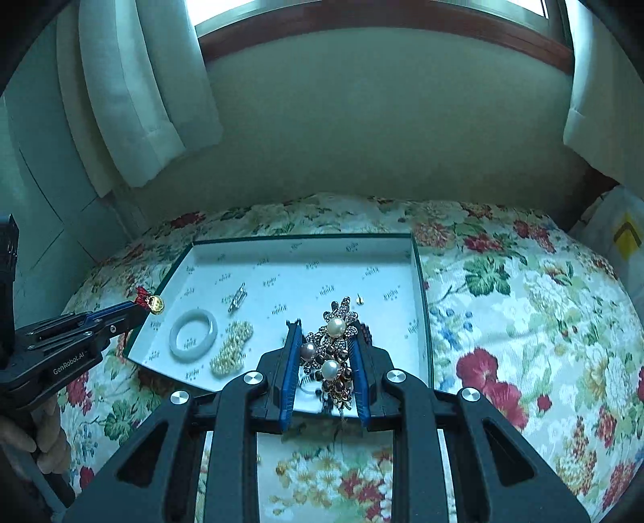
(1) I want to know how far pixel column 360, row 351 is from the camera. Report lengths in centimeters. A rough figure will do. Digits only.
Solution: 9
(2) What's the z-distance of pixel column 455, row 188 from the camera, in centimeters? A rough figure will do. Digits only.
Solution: 46
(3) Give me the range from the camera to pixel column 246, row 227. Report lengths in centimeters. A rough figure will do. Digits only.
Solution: 44
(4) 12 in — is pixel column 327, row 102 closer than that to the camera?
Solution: no
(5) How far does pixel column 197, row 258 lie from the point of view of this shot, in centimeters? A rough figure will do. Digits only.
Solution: 36
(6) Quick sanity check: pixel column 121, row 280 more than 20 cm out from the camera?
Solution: yes
